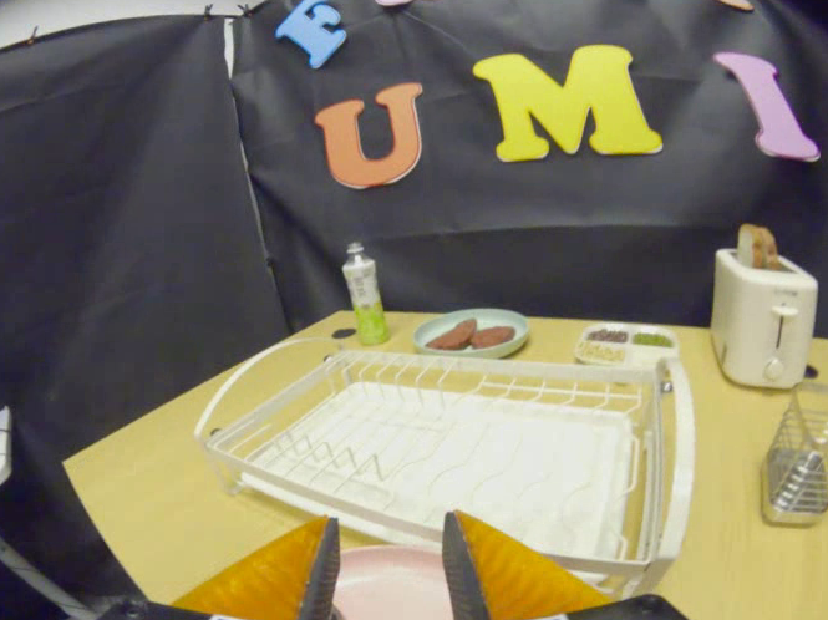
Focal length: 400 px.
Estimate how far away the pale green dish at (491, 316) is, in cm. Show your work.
Physical size ~ 20.7 cm
Edges: (415, 333), (528, 333)
Size in pixels = 528 - 415 = 113 px
Distance from the camera = focal length * physical size / size in pixels = 400 * 20.7 / 113 = 73.3 cm
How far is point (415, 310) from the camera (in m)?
1.011
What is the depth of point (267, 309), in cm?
114.4
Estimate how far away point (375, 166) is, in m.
0.891
